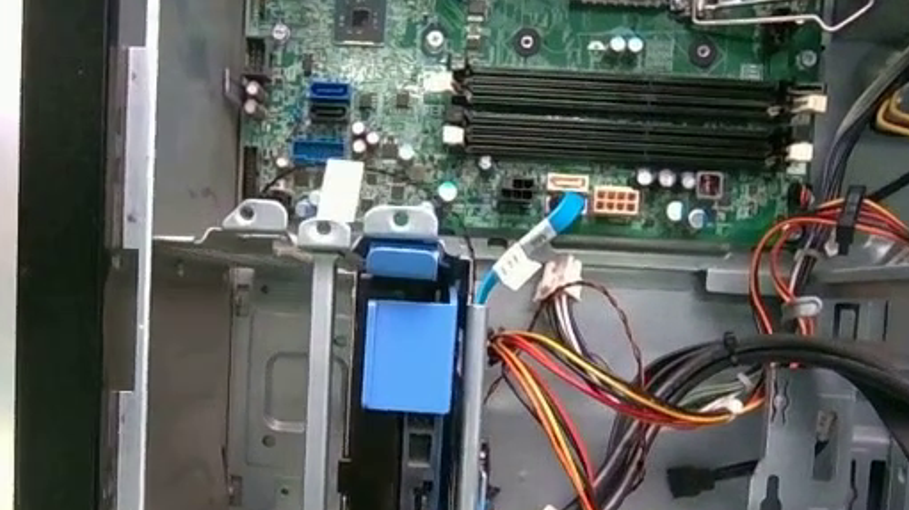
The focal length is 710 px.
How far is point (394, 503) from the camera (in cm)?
17.4
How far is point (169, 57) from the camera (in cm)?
23.0
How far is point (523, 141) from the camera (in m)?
0.30
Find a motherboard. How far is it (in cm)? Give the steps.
Location: (509, 59)
Edge pixels: (247, 57), (817, 81)
Apparent size = √((817 - 247)² + (81 - 57)²) = 571 px
True size ≈ 24.2 cm
Distance = focal length × true size / apparent size = 710 × 24.2 / 571 = 30.1 cm
